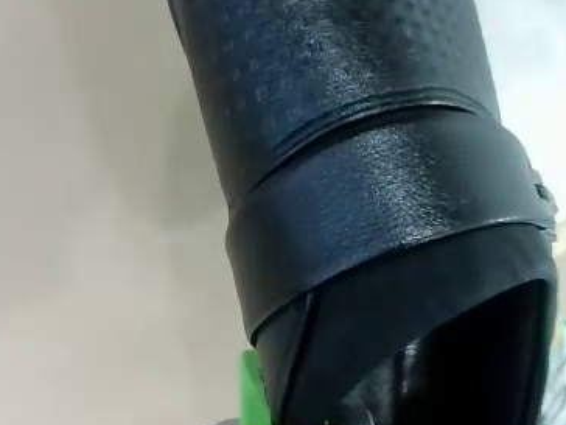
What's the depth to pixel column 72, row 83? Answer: 31 centimeters
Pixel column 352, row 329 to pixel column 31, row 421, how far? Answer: 40 centimeters
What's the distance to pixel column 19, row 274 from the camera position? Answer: 35 centimeters
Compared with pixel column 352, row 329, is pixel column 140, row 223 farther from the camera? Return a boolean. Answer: True
